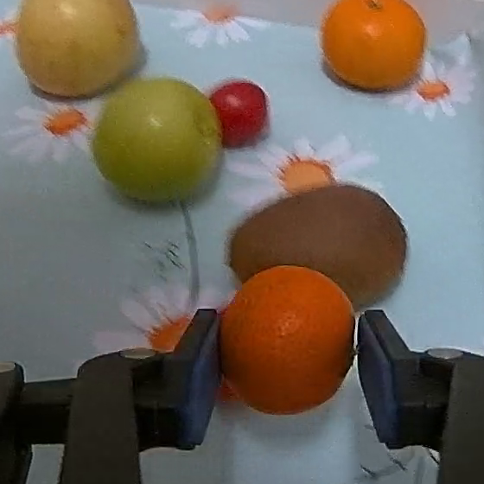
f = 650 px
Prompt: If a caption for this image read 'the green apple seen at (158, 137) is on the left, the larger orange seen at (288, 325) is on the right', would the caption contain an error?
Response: No

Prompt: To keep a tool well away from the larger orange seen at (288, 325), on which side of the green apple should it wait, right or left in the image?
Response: Left

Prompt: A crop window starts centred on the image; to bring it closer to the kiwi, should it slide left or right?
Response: Right

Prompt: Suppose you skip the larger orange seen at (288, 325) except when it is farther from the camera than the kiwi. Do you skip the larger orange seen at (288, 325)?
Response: Yes

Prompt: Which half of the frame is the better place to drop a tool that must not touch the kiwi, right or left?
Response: Left

